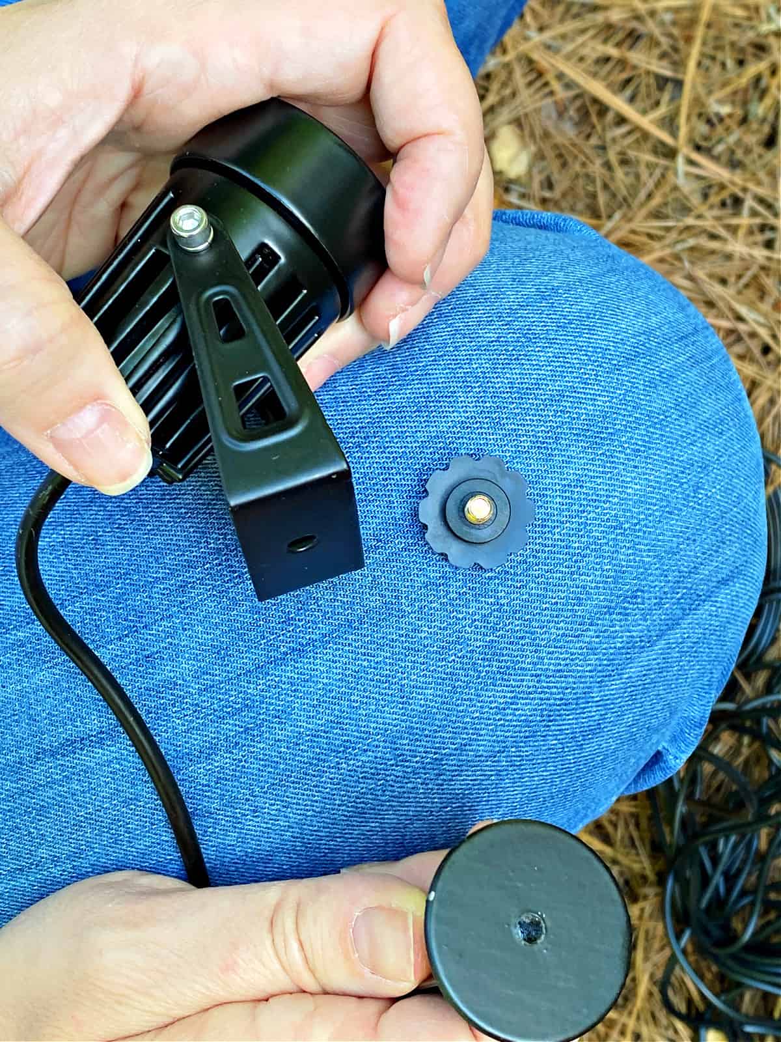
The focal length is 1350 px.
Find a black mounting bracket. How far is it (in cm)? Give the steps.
Pixel: (280, 437)
Edge pixels: (208, 216), (317, 581)
Span in pixels = √((317 - 208)² + (581 - 216)²) = 381 px
Real span ≈ 6.2 cm
Distance = focal length · real span / span in pixels = 1350 · 6.2 / 381 = 22.0 cm
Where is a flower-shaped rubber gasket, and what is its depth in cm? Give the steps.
Pixel: (454, 540)
Edge pixels: (468, 456), (484, 568)
Span in pixels = √((484 - 468)² + (568 - 456)²) = 113 px
Real span ≈ 2.2 cm
Distance = focal length · real span / span in pixels = 1350 · 2.2 / 113 = 26.3 cm
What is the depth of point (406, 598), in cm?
26.0
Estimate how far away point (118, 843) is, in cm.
26.2
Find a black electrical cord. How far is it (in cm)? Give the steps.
Pixel: (101, 675)
Edge pixels: (23, 518), (207, 884)
Span in pixels = √((207 - 23)² + (884 - 518)²) = 410 px
Real span ≈ 7.6 cm
Distance = focal length · real span / span in pixels = 1350 · 7.6 / 410 = 25.0 cm
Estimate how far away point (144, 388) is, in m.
0.231
